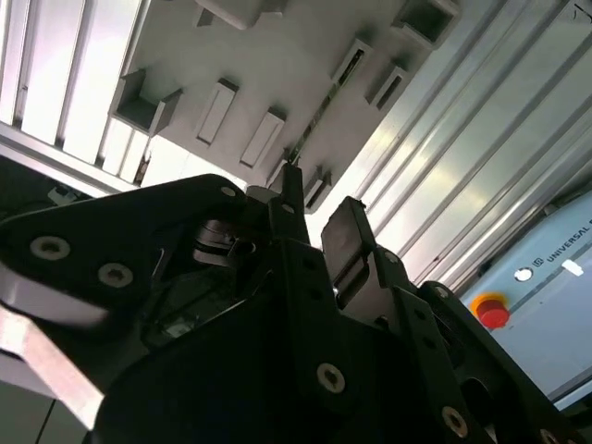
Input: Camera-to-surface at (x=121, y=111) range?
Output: approx. 11.4 in
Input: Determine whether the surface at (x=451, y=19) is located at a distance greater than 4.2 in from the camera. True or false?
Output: true
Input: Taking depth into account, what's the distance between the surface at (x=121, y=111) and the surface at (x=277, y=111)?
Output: approx. 5.0 in
